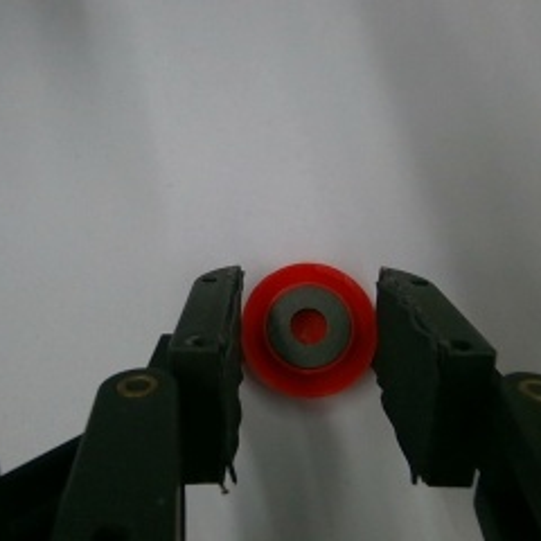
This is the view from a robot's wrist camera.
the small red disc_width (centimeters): 2.3
